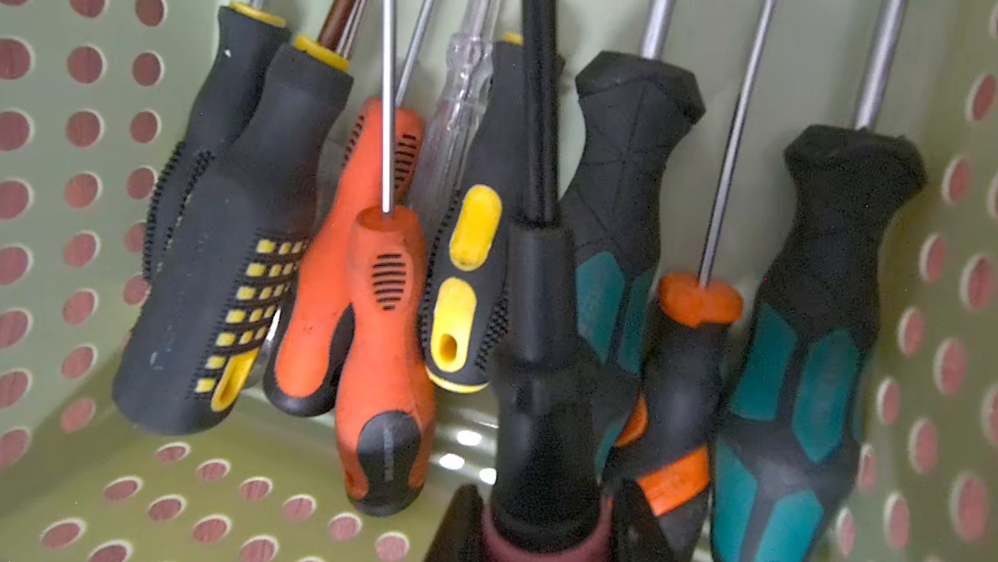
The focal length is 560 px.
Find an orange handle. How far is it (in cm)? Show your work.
Position in the image: (387, 392)
Edges: (385, 214), (385, 515)
Size in pixels = 515 - 214 = 301 px
Actual size ≈ 7.9 cm
Depth = focal length * actual size / size in pixels = 560 * 7.9 / 301 = 14.7 cm
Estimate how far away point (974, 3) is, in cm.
11.6
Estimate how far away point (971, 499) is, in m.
0.086
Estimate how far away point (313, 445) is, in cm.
18.0
